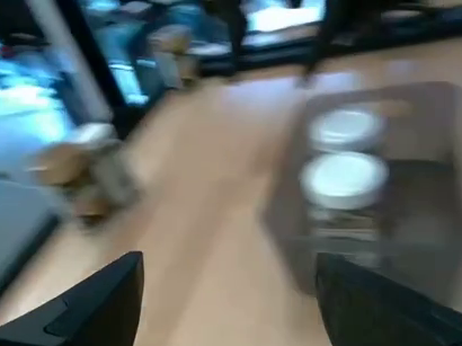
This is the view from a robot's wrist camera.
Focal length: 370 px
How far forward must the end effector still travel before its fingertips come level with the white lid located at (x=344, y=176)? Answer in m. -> 0.134
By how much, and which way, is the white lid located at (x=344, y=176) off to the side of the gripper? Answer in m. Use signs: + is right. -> 0.093
